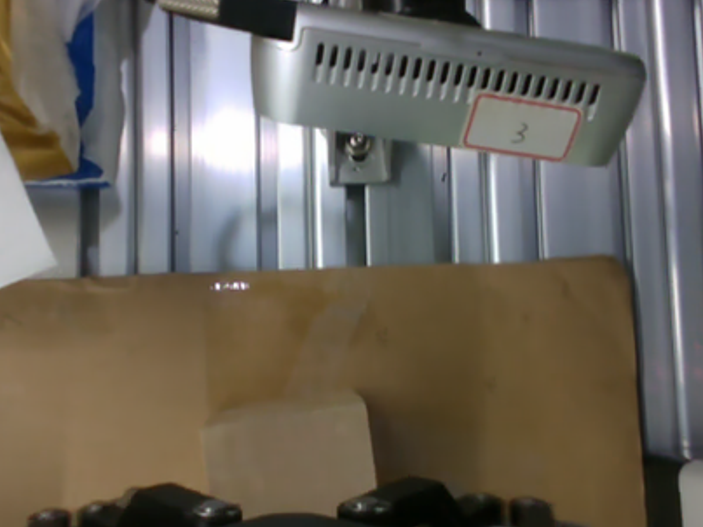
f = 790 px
Measured from the camera, pixel (644, 351) is 355 mm away.
The estimated depth of the board at pixel (473, 381) from the camera is 341 mm.
The board at pixel (473, 381) lies at a distance from pixel (546, 356) of about 33 mm.
The camera sees pixel (164, 424) at a depth of 328 mm.
